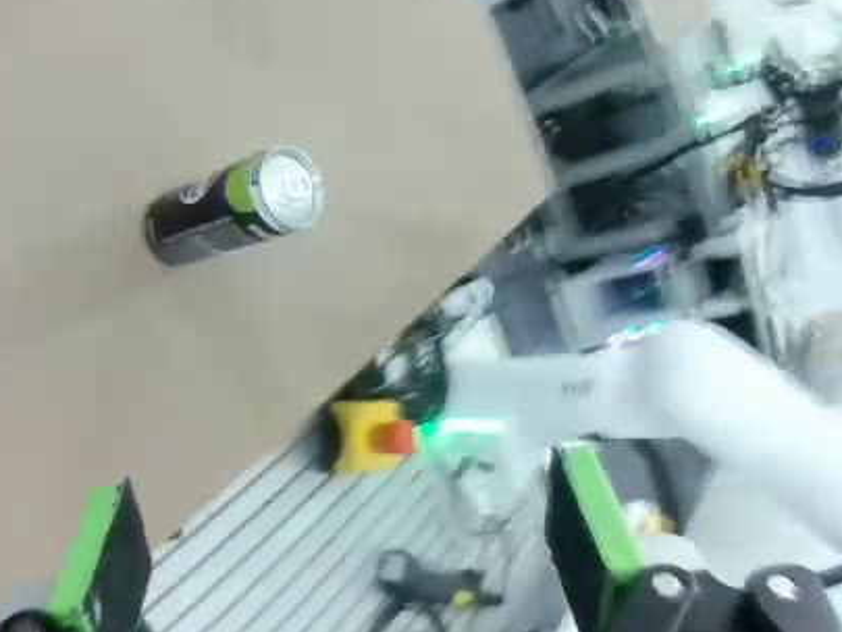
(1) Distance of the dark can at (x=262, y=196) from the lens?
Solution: 46.6cm
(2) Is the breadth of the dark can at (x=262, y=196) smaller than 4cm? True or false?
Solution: false
